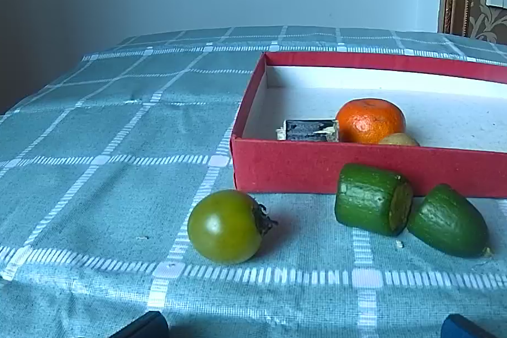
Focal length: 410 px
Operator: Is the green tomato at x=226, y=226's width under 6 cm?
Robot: Yep.
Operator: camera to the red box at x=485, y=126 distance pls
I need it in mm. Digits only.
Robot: 318
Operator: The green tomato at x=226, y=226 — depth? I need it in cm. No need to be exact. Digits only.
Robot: 17
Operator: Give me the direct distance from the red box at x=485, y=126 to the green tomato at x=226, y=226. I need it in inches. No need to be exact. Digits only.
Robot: 10
